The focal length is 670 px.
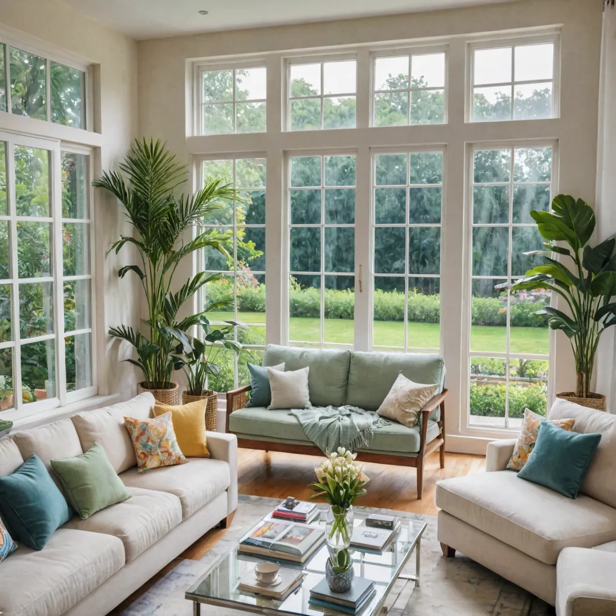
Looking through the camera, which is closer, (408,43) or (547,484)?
(547,484)

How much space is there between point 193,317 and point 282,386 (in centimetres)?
117

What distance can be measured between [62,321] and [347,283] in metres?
2.33

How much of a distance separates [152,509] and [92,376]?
2637mm

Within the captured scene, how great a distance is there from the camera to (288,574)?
285cm

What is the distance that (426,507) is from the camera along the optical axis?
4395mm

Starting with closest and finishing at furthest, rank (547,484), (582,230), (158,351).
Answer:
1. (547,484)
2. (582,230)
3. (158,351)

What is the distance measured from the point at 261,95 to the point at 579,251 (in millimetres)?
2984

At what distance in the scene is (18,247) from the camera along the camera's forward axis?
15.7 ft

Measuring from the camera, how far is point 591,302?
185 inches

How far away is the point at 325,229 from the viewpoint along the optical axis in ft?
19.1

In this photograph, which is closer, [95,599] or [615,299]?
[95,599]

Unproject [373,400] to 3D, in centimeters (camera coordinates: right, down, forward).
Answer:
(50, 69, 508)

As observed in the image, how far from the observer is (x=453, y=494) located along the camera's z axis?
11.6 feet

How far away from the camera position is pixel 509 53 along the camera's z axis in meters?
5.29

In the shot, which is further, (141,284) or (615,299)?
(141,284)

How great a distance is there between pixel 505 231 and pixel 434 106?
46.1 inches

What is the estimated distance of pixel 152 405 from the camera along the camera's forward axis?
4.11m

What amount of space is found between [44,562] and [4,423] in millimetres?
1595

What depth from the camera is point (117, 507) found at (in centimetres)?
323

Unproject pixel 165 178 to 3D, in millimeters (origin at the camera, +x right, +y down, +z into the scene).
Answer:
(-1270, -1153, 6012)

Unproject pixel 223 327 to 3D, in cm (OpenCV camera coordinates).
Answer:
(-78, 18, 623)

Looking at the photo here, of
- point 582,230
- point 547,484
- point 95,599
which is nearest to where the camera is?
point 95,599
